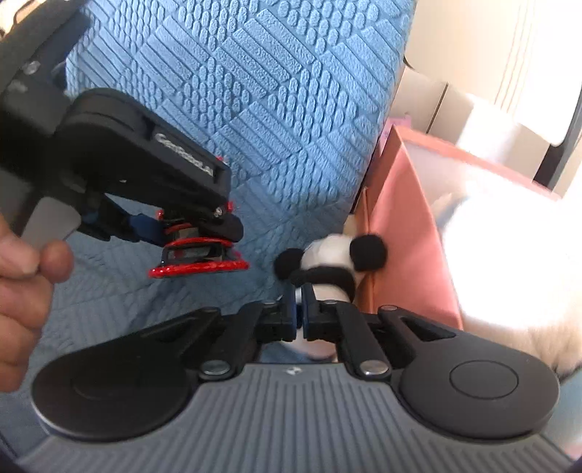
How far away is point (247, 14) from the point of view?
0.491ft

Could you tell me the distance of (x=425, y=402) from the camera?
42 millimetres

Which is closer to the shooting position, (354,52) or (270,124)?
(354,52)

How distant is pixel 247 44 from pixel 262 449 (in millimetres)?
223

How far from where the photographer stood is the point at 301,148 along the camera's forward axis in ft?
0.706

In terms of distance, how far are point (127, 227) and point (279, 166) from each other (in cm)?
13.6

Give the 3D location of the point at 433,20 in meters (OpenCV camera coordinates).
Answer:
(0.131, -0.200, 0.173)

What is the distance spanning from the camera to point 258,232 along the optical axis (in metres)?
0.263

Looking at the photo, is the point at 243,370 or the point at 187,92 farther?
the point at 187,92

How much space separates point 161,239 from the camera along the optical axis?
0.172m

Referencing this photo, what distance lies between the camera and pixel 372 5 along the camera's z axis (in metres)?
0.130

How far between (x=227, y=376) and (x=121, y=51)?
0.902 feet

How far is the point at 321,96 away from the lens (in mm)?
184

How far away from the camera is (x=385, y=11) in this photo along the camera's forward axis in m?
0.133

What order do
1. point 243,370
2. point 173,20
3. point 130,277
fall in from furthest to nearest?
point 130,277
point 173,20
point 243,370

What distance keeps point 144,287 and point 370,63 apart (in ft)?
0.835

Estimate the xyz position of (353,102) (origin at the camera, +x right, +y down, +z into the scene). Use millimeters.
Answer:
(41, -94, 182)

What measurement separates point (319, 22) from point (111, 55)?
7.81 inches

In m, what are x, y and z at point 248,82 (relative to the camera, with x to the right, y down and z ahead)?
(-0.039, -0.115, 0.186)

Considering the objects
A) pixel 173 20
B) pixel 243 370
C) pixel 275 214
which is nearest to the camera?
pixel 243 370

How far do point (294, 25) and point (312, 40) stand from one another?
18 millimetres

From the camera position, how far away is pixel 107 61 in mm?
173

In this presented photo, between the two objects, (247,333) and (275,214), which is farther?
(275,214)
